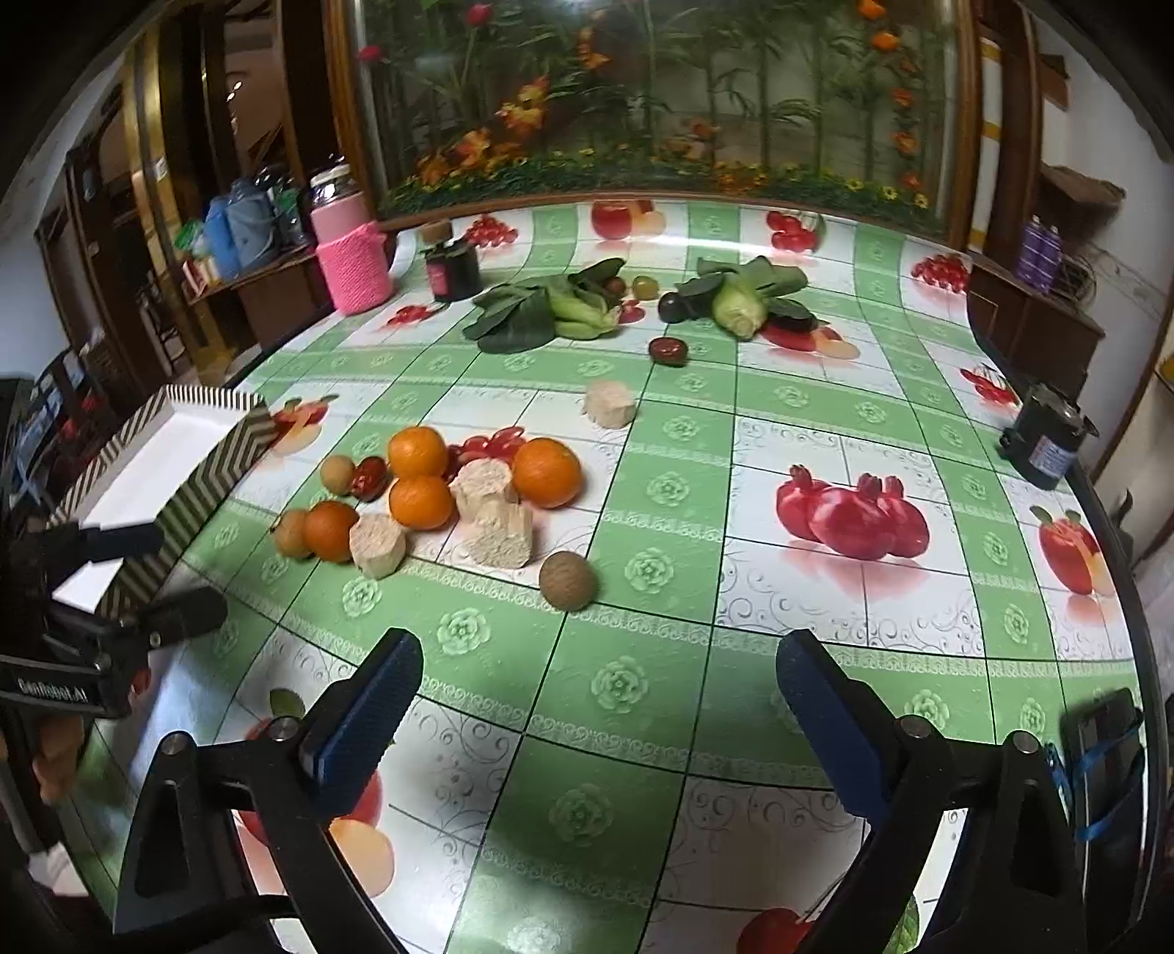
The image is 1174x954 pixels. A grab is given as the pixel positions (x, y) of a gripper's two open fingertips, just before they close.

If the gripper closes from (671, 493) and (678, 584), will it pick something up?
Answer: No

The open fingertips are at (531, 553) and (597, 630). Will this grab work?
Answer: No

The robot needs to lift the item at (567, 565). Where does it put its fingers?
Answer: [[514, 600], [621, 579]]

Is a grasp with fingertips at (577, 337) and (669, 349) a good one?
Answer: No

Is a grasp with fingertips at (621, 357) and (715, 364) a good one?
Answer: Yes

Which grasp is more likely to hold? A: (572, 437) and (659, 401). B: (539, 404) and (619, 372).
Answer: A

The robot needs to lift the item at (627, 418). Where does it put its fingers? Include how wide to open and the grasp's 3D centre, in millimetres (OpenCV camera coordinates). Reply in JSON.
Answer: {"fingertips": [[564, 415], [652, 411]], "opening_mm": 51, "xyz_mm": [5, -54, 259]}

